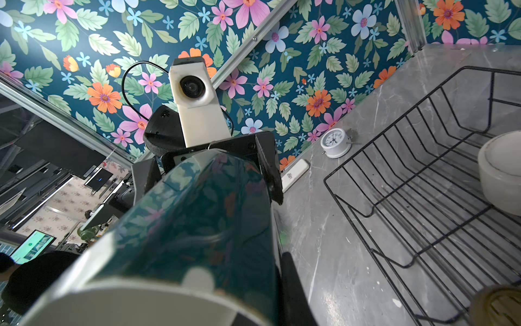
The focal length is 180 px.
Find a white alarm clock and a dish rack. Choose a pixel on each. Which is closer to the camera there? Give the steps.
White alarm clock: at (335, 141), depth ~ 57.0 cm
Dish rack: at (433, 222), depth ~ 33.3 cm
Compare the depths: 33.3 < 57.0
Closer: dish rack
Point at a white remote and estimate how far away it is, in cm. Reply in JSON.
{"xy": [301, 166], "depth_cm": 65.2}
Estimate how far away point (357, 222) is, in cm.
42.5
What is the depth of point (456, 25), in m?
0.517
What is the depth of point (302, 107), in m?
0.709
